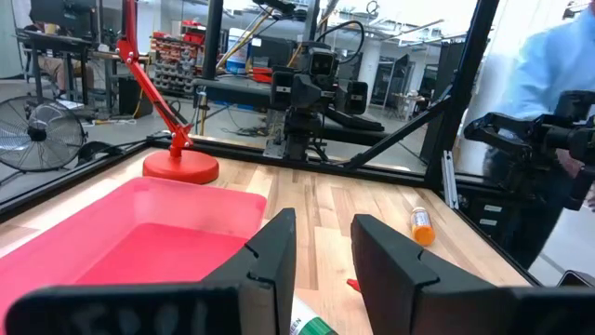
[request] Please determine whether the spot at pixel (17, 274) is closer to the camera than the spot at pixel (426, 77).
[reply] yes
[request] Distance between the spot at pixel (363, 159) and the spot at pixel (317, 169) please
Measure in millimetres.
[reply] 97 millimetres
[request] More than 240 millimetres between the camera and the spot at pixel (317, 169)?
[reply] yes
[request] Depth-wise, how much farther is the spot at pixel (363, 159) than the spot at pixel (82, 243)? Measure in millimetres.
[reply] 300 millimetres
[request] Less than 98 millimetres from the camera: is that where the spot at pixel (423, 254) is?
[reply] yes
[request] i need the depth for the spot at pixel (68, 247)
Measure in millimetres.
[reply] 287 millimetres
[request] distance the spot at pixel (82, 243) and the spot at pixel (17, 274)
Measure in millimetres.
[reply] 58 millimetres
